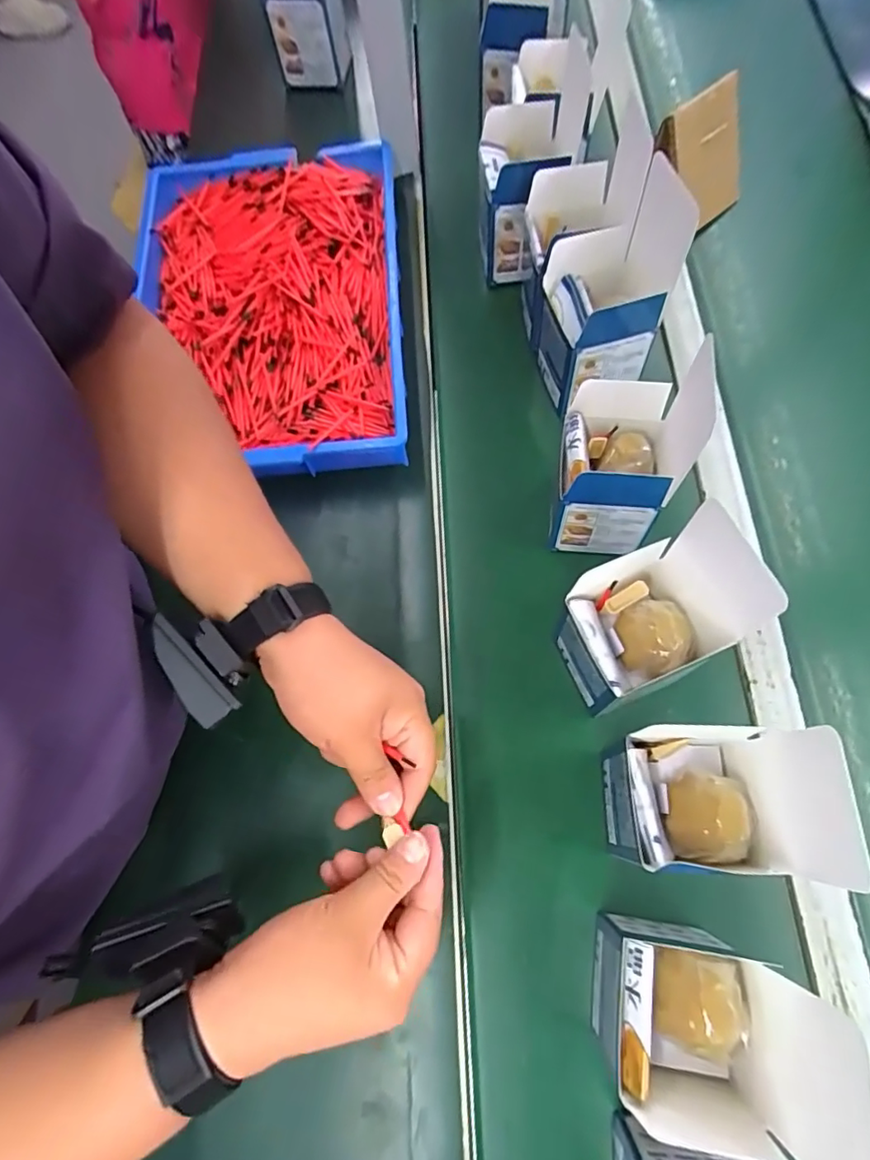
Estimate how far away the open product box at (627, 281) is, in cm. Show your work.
Opposite edges: (661, 151), (559, 414)
Physical size ~ 25.7 cm
Size in pixels = sqrt((661 - 559)**2 + (414 - 151)**2) = 282 px
Focal length ~ 540 px
Distance from the camera = focal length * physical size / size in pixels = 540 * 25.7 / 282 = 49.2 cm
